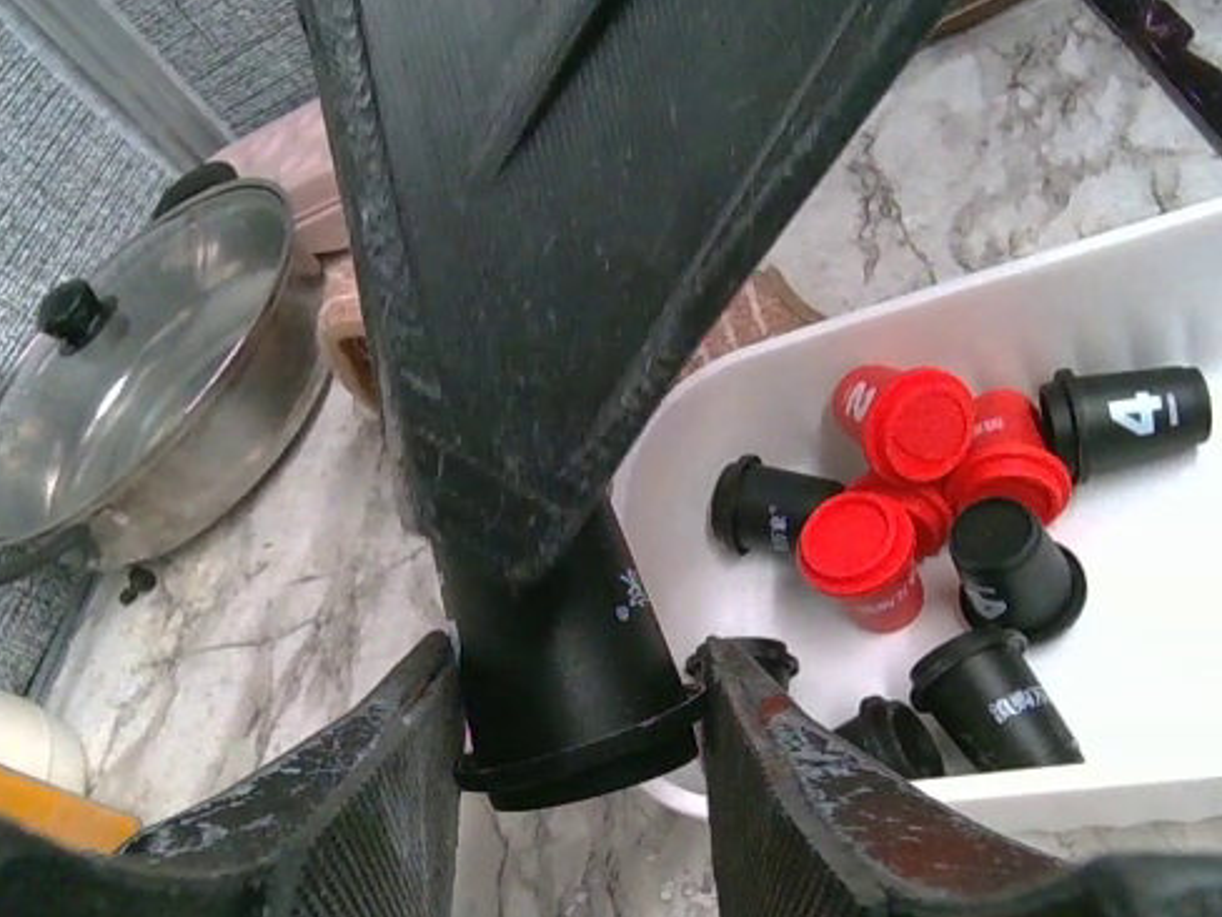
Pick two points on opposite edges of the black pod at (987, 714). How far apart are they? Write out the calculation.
True span ≈ 2.7 cm
Edge pixels: (950, 733), (1042, 688)
Span in the image = √((1042 − 950)² + (733 − 688)²) = 102 px
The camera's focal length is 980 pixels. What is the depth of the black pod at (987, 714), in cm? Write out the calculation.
Depth = focal length × true span / span in the image = 980 × 2.7 / 102 = 25.9 cm
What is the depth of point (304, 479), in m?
0.552
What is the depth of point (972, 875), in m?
0.065
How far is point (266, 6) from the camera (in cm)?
70.8
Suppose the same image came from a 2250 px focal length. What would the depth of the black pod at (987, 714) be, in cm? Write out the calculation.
Depth = focal length × true span / span in the image = 2250 × 2.7 / 102 = 59.6 cm
